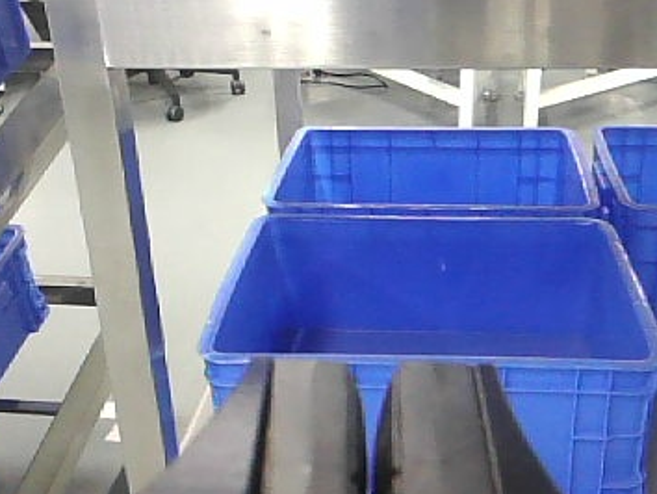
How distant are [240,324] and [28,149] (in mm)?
336

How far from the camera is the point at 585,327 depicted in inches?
41.89

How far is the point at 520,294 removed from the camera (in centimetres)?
107.5

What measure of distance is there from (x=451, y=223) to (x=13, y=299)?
25.05 inches

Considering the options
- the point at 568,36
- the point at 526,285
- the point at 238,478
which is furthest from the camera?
the point at 526,285

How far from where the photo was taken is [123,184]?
67.9 centimetres

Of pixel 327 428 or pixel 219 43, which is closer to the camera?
pixel 327 428

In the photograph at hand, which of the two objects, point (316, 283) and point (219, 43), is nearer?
point (219, 43)

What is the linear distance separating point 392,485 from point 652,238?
3.408 feet

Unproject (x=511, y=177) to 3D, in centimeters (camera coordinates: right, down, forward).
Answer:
(25.4, -9.7, 127.8)

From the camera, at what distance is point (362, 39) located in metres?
0.618

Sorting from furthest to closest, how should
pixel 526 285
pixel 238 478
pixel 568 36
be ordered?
pixel 526 285
pixel 568 36
pixel 238 478

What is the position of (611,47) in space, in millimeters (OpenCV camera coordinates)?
(189, -133, 612)

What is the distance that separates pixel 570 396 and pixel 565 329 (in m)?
0.288

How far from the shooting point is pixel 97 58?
2.085 ft

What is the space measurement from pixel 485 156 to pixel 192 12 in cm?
72.7

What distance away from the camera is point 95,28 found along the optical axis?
2.054 ft

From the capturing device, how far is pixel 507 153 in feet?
4.166

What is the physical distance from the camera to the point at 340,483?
8.9 centimetres

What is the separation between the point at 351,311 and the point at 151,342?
40.1cm

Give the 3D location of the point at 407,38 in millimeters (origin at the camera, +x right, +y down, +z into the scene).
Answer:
(53, -140, 612)

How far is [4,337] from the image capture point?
1264 millimetres

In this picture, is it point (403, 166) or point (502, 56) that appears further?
point (403, 166)
